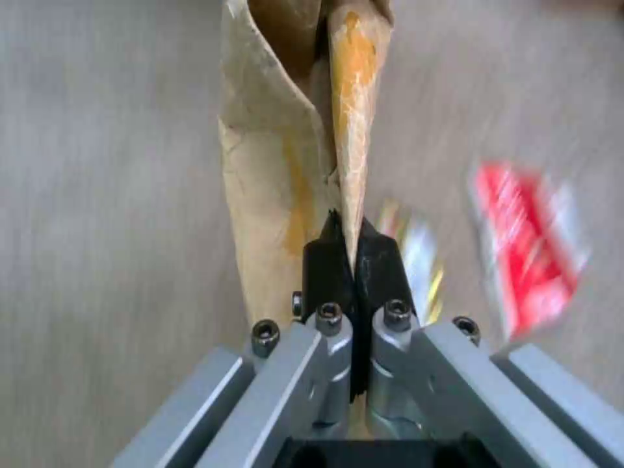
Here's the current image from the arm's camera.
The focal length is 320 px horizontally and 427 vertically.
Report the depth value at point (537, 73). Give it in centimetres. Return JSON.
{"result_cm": 54.8}

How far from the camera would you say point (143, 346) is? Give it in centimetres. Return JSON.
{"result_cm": 23.4}

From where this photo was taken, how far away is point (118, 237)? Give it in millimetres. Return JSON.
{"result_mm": 249}

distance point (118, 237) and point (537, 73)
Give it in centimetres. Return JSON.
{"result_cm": 65.9}

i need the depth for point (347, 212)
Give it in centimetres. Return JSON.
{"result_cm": 11.7}

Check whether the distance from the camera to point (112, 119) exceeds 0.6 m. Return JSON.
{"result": false}

